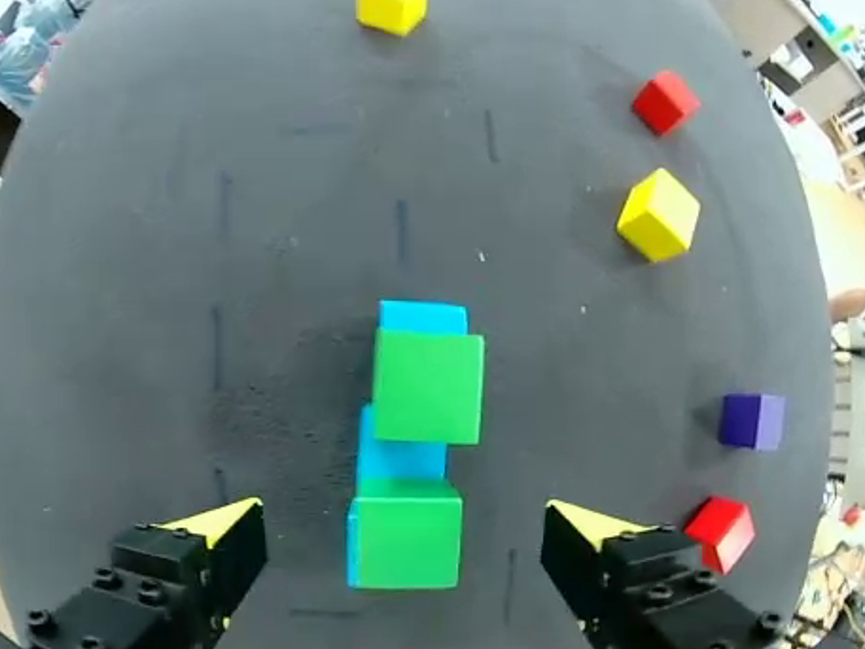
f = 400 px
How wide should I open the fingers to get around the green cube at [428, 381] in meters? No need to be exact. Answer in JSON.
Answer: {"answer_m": 0.03}
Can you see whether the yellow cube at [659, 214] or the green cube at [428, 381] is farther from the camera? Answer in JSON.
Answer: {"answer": "yellow cube"}
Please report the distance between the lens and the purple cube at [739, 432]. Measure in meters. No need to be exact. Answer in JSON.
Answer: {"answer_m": 0.16}
